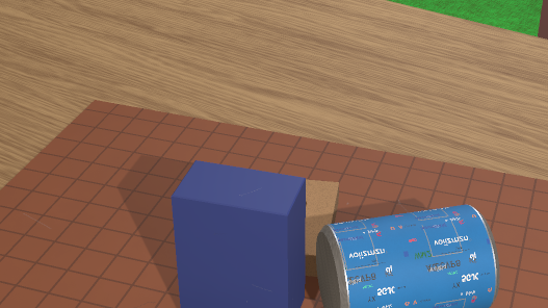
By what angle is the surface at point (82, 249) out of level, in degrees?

0

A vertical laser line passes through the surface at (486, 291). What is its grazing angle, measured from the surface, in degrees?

2

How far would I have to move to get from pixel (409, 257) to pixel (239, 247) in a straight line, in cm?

11

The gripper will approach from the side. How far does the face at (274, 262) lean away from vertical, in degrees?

0

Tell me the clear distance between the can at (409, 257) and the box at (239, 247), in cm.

1

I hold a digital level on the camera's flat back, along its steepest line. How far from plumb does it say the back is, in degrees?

33

